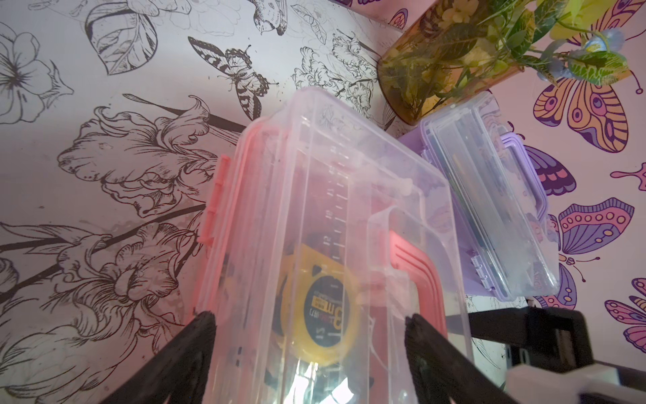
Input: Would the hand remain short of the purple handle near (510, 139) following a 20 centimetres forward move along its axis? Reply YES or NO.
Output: YES
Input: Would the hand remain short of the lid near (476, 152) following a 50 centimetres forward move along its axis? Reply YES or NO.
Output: NO
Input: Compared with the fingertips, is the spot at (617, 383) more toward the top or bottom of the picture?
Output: bottom
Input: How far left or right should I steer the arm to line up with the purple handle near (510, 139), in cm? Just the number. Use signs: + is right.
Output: 27.9
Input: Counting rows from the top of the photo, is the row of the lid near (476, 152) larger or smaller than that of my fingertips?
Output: smaller
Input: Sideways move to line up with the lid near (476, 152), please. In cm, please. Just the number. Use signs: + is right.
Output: 21.1
